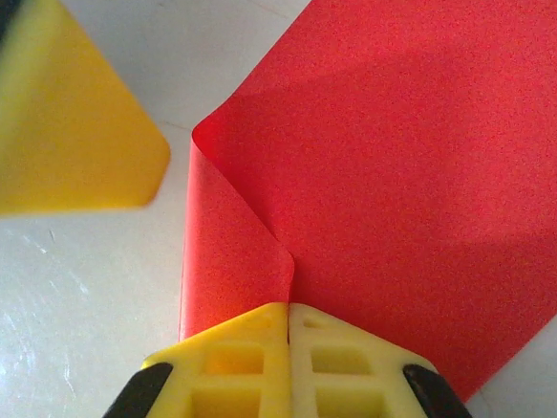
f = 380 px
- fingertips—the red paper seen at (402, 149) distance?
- about 5.2 cm
